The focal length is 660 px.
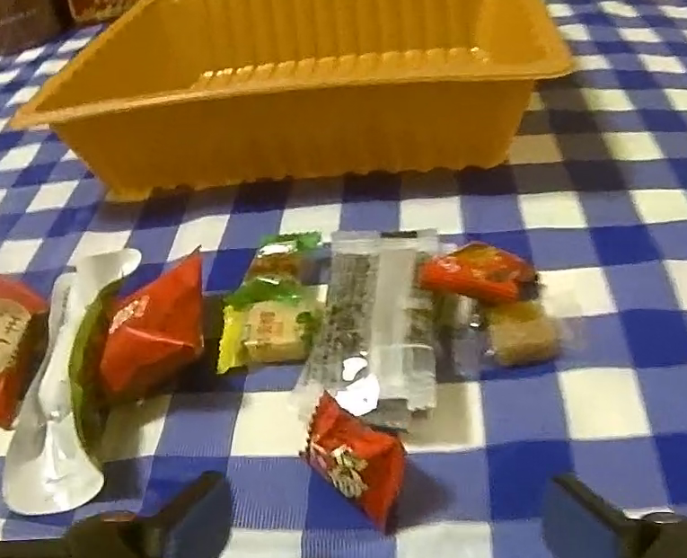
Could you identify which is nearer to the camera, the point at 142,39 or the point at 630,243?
the point at 630,243

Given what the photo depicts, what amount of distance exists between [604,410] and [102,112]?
24.8cm

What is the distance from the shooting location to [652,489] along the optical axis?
0.180 meters

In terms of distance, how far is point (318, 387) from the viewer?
8.24 inches

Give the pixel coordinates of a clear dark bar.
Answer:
(378, 321)

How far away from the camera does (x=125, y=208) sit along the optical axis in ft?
1.148

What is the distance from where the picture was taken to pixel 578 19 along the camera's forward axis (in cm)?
47.6

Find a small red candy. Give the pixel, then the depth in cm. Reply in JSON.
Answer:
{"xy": [356, 469], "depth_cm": 18.0}

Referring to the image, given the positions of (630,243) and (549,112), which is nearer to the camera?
(630,243)

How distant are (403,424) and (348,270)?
6.8 cm

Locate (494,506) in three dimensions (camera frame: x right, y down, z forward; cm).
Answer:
(4.4, 6.7, 18.6)

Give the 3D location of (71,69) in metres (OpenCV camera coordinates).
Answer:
(-0.158, -0.123, 0.356)

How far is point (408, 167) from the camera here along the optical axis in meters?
0.329

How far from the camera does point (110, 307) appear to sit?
252 mm

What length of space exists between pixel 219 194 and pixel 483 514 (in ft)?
0.716

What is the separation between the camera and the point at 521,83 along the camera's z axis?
0.278 meters

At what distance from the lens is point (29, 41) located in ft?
2.011

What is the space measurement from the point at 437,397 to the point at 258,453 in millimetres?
63

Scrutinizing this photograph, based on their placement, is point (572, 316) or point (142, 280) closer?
point (572, 316)
